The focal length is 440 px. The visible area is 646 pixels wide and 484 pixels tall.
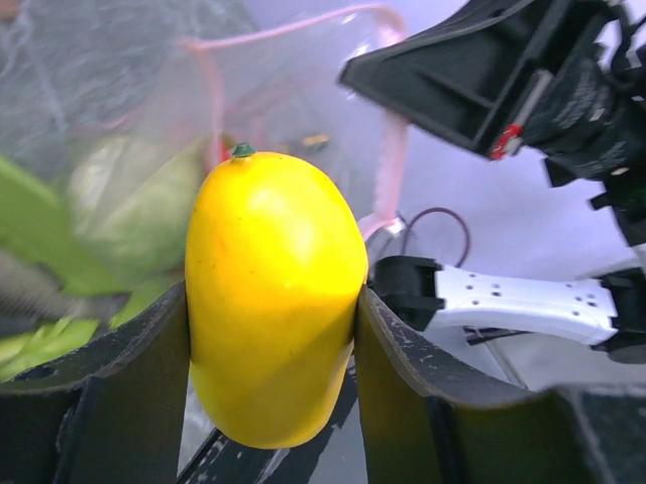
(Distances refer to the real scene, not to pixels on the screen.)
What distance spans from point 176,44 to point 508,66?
0.47 meters

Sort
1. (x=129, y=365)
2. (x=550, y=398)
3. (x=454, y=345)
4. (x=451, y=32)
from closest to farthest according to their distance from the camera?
(x=550, y=398) < (x=129, y=365) < (x=451, y=32) < (x=454, y=345)

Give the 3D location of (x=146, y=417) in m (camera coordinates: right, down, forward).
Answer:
(-0.037, 0.037, 0.089)

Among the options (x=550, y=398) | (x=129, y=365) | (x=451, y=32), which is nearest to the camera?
(x=550, y=398)

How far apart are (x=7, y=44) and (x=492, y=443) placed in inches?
20.43

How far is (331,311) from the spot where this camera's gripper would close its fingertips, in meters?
0.03

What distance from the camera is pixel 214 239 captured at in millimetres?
117

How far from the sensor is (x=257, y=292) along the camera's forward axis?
11.7 cm

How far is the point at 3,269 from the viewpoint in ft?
0.96

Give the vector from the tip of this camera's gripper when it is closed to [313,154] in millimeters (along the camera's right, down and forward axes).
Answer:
(-1, -155, 538)

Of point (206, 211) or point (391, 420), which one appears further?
point (206, 211)

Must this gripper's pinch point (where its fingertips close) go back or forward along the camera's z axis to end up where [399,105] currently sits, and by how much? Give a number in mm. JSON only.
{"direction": "forward", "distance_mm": 82}

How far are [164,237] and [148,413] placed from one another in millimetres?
205

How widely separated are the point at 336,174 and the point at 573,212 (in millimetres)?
364

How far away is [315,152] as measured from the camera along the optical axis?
69.4 cm

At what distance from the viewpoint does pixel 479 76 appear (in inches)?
9.30

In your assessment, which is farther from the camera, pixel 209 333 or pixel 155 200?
pixel 155 200

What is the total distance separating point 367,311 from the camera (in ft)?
0.40

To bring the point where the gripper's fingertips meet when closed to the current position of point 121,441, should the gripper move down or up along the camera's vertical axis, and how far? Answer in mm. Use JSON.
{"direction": "down", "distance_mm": 18}

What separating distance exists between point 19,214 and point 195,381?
26.2cm

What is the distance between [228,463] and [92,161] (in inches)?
11.93

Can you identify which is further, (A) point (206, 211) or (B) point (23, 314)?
(B) point (23, 314)

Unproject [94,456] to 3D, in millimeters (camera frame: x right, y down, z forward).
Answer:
(-36, 34, 66)

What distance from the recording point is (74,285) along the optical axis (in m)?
0.34

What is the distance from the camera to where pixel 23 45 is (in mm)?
408

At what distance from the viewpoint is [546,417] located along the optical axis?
0.136 ft

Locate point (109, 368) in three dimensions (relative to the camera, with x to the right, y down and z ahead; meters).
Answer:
(-0.038, 0.023, 0.076)
